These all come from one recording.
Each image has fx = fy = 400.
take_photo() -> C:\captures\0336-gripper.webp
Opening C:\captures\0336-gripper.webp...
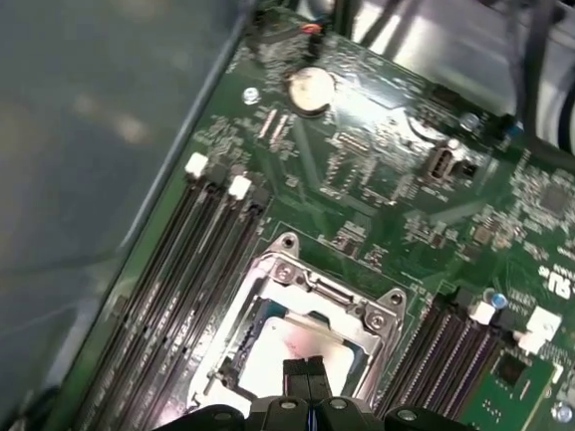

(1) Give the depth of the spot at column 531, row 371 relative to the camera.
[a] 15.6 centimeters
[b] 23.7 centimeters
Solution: a
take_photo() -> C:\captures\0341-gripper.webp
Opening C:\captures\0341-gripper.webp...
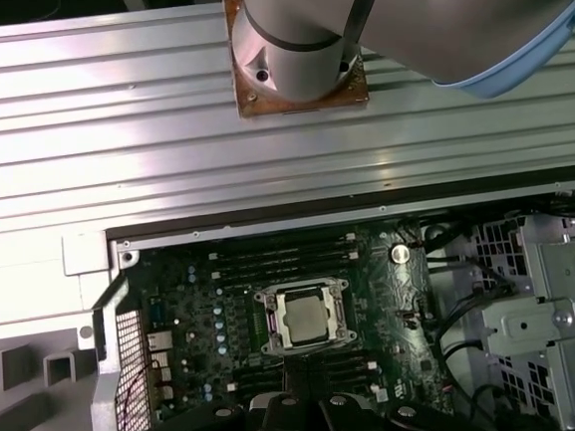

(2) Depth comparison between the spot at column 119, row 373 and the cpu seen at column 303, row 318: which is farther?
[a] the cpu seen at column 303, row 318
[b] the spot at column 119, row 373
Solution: a
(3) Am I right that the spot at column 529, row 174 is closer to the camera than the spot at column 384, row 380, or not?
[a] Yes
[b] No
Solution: a
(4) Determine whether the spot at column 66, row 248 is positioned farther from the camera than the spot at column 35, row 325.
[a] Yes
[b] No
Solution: b
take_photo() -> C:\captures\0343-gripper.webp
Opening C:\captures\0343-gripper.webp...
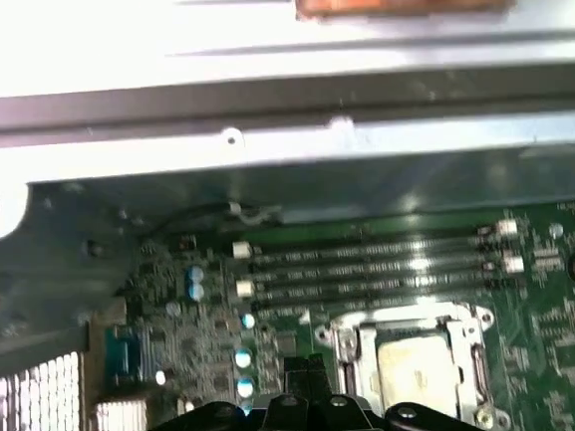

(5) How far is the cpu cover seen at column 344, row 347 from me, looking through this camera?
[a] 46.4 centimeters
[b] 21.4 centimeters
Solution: b
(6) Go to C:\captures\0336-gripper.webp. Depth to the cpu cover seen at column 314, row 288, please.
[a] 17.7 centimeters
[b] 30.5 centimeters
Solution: a
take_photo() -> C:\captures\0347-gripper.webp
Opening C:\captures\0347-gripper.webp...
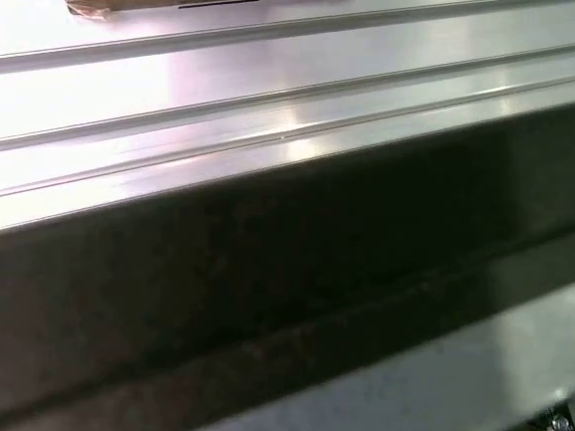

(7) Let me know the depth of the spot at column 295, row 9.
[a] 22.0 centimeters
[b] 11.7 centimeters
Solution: a
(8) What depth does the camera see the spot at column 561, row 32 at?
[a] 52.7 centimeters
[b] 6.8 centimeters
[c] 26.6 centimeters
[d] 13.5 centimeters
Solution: c
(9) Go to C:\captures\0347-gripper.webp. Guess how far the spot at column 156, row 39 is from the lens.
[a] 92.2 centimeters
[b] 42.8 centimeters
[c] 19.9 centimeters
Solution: c
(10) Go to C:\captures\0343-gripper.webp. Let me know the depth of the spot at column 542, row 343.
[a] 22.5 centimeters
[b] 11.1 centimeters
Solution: a
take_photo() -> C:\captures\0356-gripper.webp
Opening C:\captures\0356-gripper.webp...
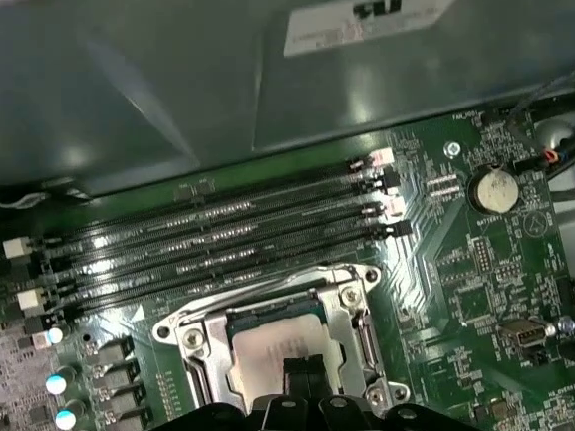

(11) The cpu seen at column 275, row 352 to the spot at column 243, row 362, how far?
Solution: 1.4 centimeters
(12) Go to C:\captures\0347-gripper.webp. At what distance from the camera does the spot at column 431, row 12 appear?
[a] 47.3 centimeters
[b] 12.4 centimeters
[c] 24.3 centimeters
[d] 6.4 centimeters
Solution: c
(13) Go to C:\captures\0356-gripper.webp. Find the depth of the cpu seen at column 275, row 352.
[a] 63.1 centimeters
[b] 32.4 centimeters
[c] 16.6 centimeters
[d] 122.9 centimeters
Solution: c
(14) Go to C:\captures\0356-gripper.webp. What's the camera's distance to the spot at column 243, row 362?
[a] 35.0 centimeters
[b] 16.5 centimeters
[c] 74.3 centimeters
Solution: b
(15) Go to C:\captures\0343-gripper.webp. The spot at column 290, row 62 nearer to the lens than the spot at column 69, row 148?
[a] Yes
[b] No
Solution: b
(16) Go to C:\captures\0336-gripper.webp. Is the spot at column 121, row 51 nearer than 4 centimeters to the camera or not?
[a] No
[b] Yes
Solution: a
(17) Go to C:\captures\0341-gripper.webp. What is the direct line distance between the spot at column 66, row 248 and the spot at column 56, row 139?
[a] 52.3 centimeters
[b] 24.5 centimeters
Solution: b
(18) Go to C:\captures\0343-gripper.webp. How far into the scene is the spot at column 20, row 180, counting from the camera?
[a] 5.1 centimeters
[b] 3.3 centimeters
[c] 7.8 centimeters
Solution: c
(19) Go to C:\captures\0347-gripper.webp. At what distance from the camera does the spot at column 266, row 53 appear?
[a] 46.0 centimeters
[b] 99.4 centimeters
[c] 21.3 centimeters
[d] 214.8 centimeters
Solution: c
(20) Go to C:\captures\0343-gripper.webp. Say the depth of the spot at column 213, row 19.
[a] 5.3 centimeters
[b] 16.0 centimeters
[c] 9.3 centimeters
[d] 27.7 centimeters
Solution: d
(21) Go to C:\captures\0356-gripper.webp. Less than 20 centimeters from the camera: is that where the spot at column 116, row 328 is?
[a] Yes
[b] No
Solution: a
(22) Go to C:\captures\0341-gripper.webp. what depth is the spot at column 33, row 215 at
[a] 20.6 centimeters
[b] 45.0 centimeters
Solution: b
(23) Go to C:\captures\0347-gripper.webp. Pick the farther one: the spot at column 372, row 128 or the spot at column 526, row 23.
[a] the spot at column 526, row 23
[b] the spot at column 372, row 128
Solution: a
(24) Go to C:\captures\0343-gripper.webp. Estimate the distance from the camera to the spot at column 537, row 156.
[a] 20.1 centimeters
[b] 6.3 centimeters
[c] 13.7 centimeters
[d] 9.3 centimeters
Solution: c
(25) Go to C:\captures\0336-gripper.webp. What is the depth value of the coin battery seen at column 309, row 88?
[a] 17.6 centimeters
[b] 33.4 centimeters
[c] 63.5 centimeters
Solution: a
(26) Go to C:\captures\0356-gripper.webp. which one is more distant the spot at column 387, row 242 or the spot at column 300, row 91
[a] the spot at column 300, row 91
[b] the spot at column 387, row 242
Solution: b
